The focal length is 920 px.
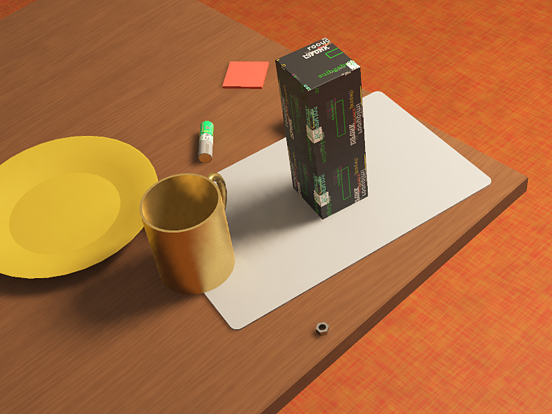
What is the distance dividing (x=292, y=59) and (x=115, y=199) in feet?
1.046

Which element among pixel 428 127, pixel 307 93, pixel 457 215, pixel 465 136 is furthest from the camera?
pixel 465 136

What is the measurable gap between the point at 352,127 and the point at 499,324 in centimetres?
83.6

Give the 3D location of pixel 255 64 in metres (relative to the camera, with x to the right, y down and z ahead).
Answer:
(-0.030, -0.209, 1.350)

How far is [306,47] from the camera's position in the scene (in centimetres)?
103.1

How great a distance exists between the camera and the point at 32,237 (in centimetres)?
115.3

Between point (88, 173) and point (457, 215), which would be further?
point (88, 173)

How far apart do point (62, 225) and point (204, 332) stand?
263 mm

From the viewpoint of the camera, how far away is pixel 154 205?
1054 mm

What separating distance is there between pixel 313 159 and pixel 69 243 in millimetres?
326

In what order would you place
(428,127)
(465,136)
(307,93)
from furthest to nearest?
1. (465,136)
2. (428,127)
3. (307,93)

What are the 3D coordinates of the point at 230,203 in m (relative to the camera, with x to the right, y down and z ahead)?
(-0.057, -0.004, 1.157)

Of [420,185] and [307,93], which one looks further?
[420,185]

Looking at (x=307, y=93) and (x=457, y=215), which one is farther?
(x=457, y=215)

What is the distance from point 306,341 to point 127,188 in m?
0.341

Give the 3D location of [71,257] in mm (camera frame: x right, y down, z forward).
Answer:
(-248, 61, 1116)

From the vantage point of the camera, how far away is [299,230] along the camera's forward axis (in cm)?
111.2

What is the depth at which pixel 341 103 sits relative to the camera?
3.327 feet

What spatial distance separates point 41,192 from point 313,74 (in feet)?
1.404

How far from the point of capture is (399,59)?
92.46 inches

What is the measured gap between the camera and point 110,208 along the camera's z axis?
1.174 metres

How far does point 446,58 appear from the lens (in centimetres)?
232.9

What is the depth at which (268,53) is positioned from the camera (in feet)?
4.504
